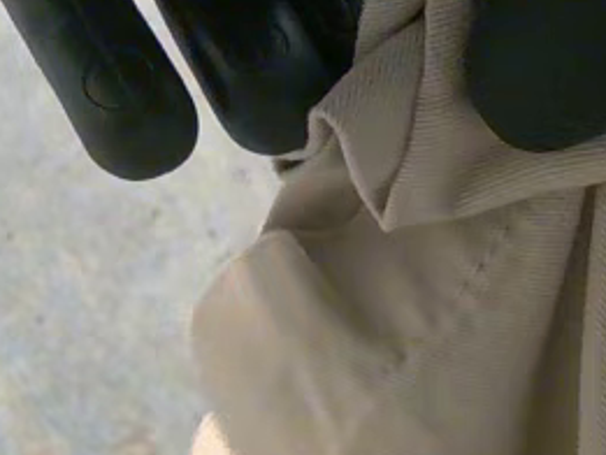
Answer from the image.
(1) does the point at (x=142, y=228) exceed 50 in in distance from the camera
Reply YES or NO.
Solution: NO
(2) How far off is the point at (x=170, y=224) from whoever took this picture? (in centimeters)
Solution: About 65.0 cm
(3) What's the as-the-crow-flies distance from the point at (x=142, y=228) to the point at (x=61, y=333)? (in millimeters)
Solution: About 88 mm
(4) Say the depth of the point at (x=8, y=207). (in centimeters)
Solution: About 65.2 cm
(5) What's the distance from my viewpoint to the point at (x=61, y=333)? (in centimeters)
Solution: About 63.9 cm
